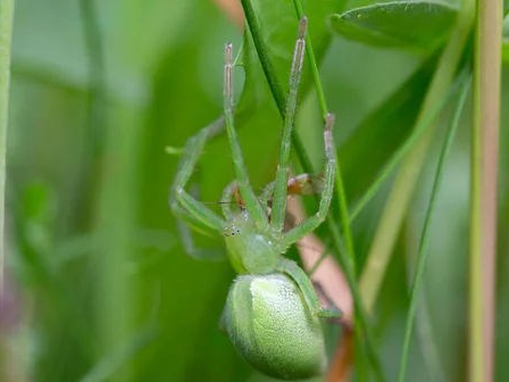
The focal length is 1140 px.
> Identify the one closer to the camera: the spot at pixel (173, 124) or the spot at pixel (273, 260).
The spot at pixel (273, 260)
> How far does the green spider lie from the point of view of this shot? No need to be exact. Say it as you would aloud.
Nine centimetres
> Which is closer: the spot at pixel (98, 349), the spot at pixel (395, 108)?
The spot at pixel (395, 108)
